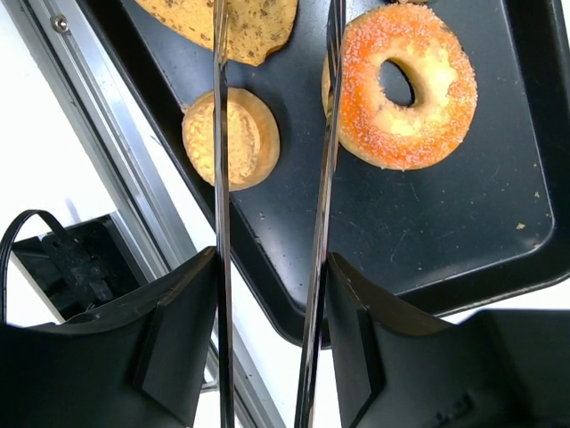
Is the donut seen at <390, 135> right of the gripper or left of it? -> The donut seen at <390, 135>? right.
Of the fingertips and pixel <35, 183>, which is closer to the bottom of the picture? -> The fingertips are nearer the bottom of the picture than pixel <35, 183>.
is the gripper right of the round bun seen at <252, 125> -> yes
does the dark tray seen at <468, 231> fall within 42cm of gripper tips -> yes
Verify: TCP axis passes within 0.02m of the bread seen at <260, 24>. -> no
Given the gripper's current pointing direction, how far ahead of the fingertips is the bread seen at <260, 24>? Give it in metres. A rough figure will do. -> About 0.13m along the axis.
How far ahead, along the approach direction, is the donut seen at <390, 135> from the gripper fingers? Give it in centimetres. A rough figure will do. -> 8cm in the pointing direction.
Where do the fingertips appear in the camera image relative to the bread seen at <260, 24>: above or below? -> In the camera image, the fingertips are below the bread seen at <260, 24>.
